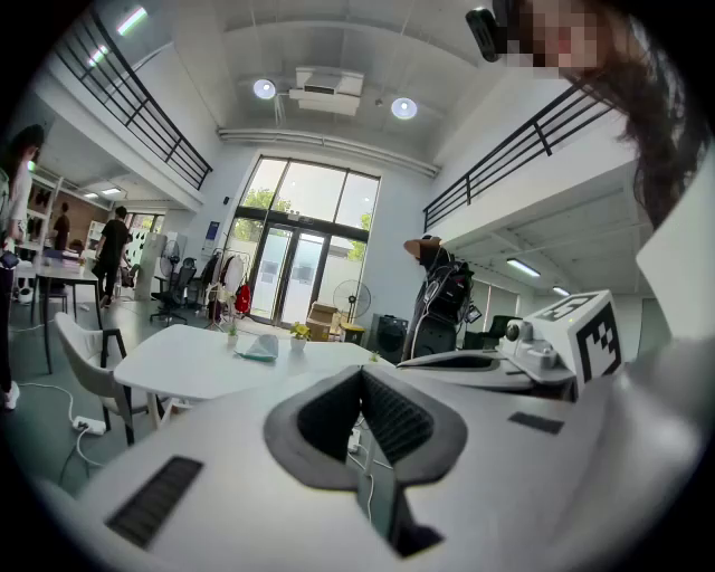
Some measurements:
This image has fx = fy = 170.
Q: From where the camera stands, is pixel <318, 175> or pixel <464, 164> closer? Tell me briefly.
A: Pixel <464, 164>.
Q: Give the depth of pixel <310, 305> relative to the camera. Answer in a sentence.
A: The depth is 3.75 metres.
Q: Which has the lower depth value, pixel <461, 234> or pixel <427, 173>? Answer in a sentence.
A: The closer one is pixel <461, 234>.
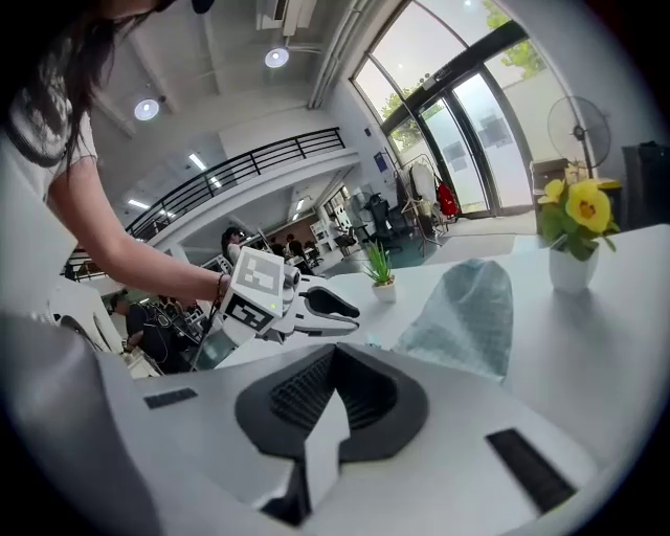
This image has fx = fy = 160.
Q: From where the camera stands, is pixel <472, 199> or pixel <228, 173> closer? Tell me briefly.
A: Pixel <472, 199>.
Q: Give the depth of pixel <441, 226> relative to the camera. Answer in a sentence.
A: The depth is 2.72 metres.
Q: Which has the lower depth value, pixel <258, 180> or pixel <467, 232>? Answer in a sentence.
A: The closer one is pixel <467, 232>.
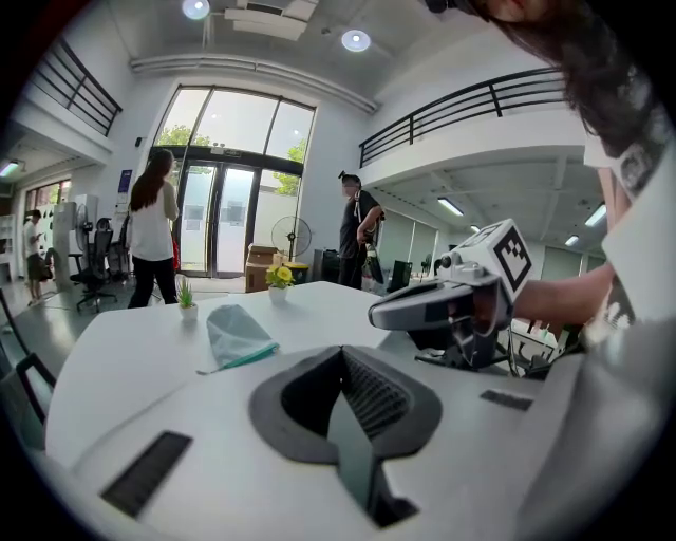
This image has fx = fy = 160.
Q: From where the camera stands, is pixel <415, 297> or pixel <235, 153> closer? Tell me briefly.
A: Pixel <415, 297>.
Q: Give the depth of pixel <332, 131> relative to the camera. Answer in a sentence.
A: The depth is 3.05 metres.
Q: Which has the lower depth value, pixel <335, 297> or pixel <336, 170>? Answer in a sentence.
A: The closer one is pixel <335, 297>.
